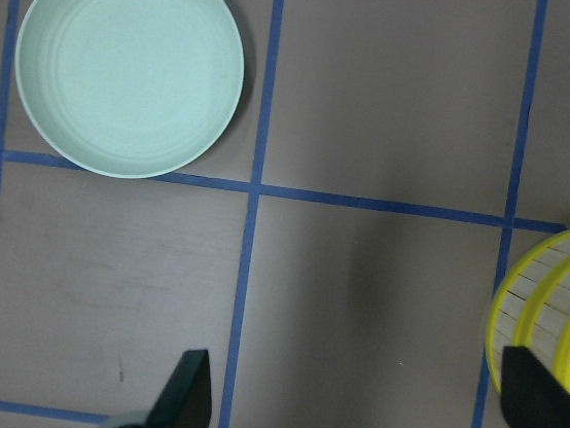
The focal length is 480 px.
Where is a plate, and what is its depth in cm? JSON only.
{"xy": [127, 63], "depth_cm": 44.0}
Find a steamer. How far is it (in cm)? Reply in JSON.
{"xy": [569, 309], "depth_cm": 34.5}
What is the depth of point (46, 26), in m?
0.43
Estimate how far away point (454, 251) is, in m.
0.45
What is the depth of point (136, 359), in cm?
45.4
